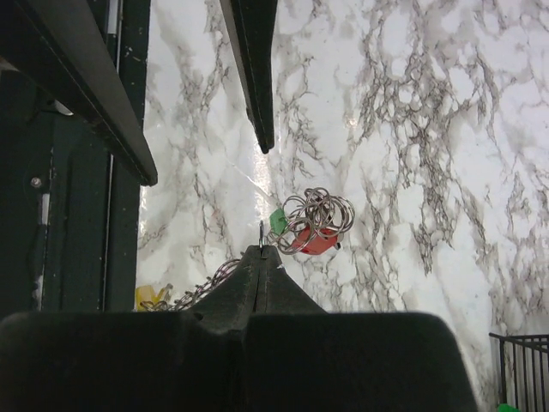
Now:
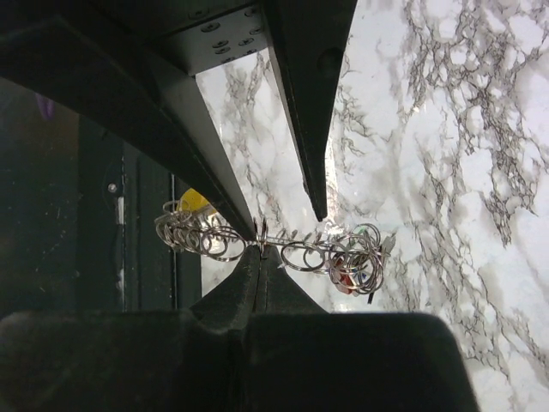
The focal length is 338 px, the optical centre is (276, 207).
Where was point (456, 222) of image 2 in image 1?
[389, 250]
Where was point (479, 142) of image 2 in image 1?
[414, 177]
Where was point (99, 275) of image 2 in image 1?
[12, 280]
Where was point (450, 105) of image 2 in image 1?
[394, 139]
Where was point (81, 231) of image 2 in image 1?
out of view
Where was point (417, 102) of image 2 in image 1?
[366, 133]
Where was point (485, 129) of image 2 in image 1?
[421, 166]
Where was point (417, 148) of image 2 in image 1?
[361, 177]
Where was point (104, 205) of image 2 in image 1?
[24, 201]
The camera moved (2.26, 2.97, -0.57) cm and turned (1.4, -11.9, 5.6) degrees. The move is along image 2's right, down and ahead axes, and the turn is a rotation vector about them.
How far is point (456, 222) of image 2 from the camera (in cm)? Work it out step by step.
Same point in image 1: (389, 250)
Lens distortion: small
Without the rotation = (389, 250) rotated by (-1.4, 11.9, -5.6) degrees = (479, 247)
Parallax in y = 247 - 222 = 25 px
Pixels from centre = 247 - 207 = 40 px
Depth = (focal length · move down - pixels from centre · move ahead) / parallax = (338 · 2.97 - 40 · (-0.57)) / 25 = (1003.86 - (-22.8)) / 25 = 1026.66 / 25 = 41.1 cm
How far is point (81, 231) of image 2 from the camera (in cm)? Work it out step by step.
Same point in image 1: out of view, so can't triangulate
Depth ≈ 43.7 cm
